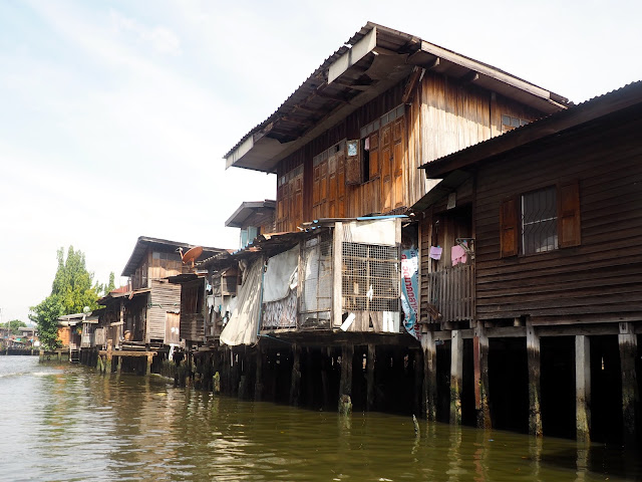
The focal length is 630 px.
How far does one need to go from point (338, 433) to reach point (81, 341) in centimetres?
5430

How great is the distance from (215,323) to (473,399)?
39.0 feet

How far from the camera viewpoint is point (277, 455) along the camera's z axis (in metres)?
10.4

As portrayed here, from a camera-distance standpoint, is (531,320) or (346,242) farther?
(346,242)

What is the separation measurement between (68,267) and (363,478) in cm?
7356

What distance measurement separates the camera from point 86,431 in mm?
13344

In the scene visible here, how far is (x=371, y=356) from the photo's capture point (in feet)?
53.2

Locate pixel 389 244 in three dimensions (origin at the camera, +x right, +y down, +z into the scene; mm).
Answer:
(1748, 89, 16000)

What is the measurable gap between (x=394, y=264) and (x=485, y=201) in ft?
11.0

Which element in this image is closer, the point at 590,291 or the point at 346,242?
the point at 590,291

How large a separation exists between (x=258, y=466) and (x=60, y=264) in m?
72.9

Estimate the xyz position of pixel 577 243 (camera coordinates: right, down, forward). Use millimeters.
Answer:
(4584, 45, 11250)

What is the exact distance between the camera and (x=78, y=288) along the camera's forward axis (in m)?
73.1

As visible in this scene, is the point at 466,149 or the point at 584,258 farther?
the point at 466,149

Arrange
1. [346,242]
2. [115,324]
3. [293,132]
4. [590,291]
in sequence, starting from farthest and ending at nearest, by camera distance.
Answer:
1. [115,324]
2. [293,132]
3. [346,242]
4. [590,291]

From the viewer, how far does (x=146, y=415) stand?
16.5 meters

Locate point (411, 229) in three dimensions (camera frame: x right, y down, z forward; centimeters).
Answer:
(240, -31, 1664)

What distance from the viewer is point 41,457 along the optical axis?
33.5ft

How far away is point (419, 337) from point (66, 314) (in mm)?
61936

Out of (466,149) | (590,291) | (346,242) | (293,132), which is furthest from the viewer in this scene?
(293,132)

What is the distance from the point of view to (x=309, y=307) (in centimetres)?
1658

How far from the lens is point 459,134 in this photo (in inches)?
674

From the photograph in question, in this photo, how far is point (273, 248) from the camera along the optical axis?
19.2 m
